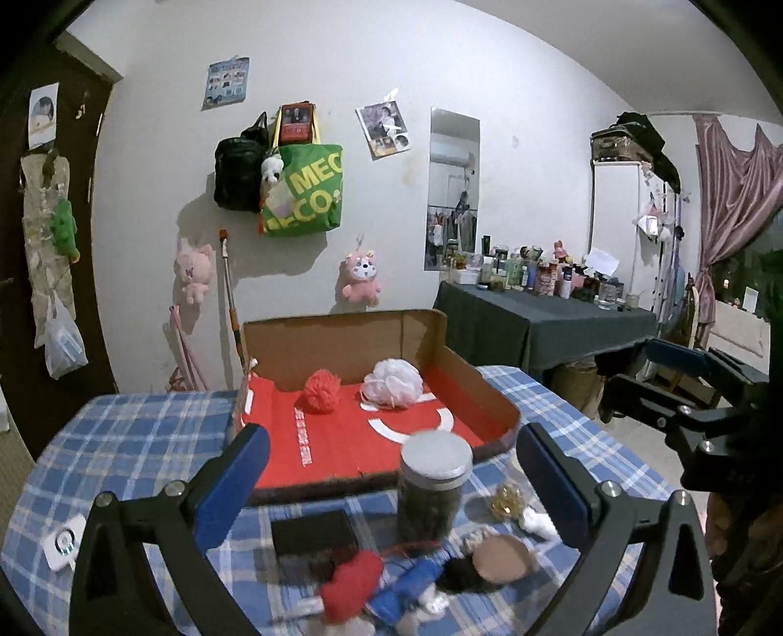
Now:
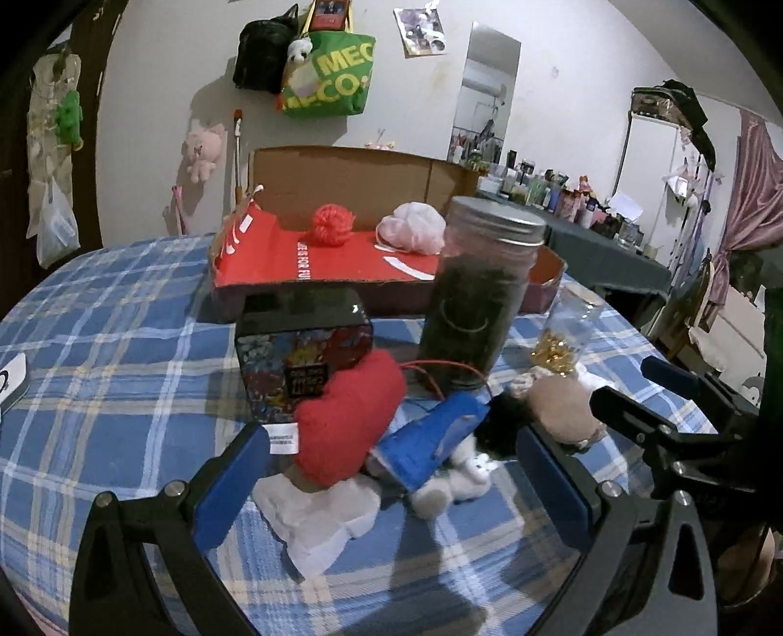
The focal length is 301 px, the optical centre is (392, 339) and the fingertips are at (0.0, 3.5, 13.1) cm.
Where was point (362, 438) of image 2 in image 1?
[359, 601]
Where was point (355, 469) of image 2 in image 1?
[358, 613]
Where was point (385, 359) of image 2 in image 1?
[370, 556]
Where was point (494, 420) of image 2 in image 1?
[447, 575]
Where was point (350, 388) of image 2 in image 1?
[349, 577]
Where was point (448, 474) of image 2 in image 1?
[415, 610]
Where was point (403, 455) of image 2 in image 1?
[384, 607]
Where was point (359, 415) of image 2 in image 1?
[356, 591]
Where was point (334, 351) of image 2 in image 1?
[336, 555]
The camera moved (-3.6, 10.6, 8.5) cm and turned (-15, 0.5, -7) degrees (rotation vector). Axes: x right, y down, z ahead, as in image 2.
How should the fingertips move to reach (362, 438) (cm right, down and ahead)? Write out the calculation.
Match in image 1: (359, 601)
Lens distortion: too large to triangulate
Depth ≈ 13.1 cm
Right of the camera ≈ -1.4 cm
Down from the camera ≈ 4.5 cm
From the fingertips = (right, down, depth) - fingertips = (-1.4, 4.5, 13.1) - (0.0, 3.5, 13.1) = (-1.4, 1.0, 0.0) cm
Would closing now pinch that exact spot? yes
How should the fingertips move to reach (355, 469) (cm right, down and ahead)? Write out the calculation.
Match in image 1: (358, 613)
Lens distortion: too large to triangulate
Depth ≈ 13.3 cm
Right of the camera ≈ -1.8 cm
Down from the camera ≈ 6.2 cm
From the fingertips = (right, down, depth) - fingertips = (-1.8, 6.2, 13.3) - (0.0, 3.5, 13.1) = (-1.8, 2.7, 0.2) cm
Would closing now pinch that exact spot? no
